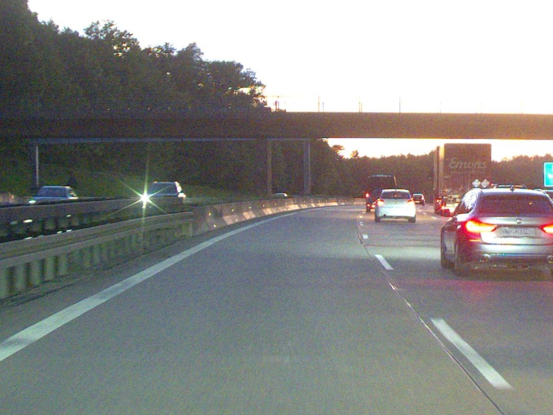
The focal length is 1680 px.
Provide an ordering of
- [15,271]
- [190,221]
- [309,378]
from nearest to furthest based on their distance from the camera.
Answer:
1. [309,378]
2. [15,271]
3. [190,221]

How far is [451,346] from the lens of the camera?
15.2 meters

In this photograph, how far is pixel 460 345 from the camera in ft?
50.8

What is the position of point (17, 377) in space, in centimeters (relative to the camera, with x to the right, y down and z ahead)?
(-193, 126, 1261)

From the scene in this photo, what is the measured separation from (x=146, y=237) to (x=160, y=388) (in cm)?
2528

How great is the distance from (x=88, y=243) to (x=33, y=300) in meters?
5.23

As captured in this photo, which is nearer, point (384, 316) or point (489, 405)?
point (489, 405)

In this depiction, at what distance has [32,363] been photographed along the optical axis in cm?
1351

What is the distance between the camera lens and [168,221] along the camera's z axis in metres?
38.5

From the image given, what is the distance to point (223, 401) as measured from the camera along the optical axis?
11.4m

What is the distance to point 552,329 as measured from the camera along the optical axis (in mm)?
17457

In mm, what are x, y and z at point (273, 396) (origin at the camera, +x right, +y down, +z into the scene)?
(-23, 1309, 11758)

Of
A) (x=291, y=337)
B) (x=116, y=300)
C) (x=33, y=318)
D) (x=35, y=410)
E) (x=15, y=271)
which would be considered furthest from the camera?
(x=15, y=271)

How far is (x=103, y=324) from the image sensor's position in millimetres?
17224

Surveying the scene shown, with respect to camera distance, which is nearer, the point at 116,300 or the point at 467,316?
the point at 467,316

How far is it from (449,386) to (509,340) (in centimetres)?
389

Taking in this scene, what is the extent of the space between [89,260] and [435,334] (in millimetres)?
13144

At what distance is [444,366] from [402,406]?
2442 mm

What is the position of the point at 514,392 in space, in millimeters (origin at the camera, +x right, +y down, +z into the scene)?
(1710, 1316, 12043)

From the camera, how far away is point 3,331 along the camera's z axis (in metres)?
16.4

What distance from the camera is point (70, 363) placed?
13574 millimetres

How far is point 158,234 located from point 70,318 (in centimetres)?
2188

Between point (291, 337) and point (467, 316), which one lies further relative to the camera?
point (467, 316)
